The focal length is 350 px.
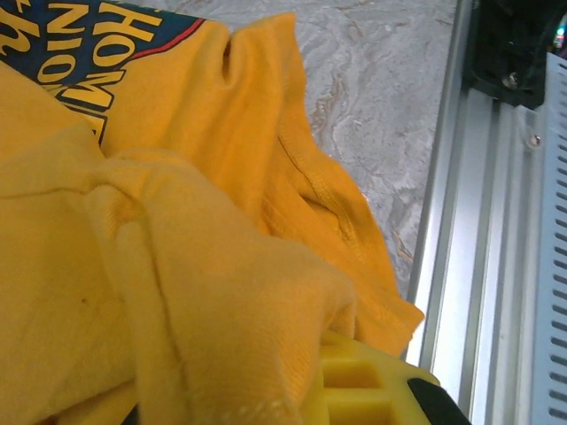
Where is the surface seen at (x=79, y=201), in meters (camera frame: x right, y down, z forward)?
(-0.073, -0.004, 0.120)

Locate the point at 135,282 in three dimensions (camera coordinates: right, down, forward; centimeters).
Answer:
(-3.5, 1.6, 8.0)

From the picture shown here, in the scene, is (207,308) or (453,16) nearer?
(207,308)

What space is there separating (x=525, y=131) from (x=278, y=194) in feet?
0.720

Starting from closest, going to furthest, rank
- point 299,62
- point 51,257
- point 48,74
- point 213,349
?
1. point 213,349
2. point 51,257
3. point 48,74
4. point 299,62

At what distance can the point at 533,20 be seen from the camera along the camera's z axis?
0.283 m

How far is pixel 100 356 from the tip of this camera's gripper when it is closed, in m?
0.068

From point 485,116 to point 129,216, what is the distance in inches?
10.80

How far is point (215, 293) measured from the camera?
70mm

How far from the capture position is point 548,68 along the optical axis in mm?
301

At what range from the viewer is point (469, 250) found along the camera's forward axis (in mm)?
234

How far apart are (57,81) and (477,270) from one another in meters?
0.270

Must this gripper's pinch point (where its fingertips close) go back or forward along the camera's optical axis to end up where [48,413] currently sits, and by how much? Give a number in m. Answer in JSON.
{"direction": "forward", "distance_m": 0.019}

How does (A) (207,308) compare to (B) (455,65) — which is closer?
(A) (207,308)

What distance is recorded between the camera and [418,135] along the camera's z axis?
249 mm

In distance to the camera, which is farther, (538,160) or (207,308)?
(538,160)

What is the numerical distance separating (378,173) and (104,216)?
177mm

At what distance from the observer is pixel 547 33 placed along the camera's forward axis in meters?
0.289

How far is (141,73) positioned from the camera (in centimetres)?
16.3

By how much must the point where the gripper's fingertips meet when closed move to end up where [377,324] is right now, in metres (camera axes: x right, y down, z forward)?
(0.045, 0.023, 0.087)

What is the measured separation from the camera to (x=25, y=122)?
14.2 centimetres

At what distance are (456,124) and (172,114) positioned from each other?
0.209 metres

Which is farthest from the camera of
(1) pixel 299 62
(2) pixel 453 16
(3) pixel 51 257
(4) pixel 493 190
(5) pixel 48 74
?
(2) pixel 453 16

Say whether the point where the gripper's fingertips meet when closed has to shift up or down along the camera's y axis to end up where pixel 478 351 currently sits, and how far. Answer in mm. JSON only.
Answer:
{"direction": "down", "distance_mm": 52}

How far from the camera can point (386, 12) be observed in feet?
0.898

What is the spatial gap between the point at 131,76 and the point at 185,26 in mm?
39

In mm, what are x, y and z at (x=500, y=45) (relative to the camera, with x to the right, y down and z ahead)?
(172, -135, 277)
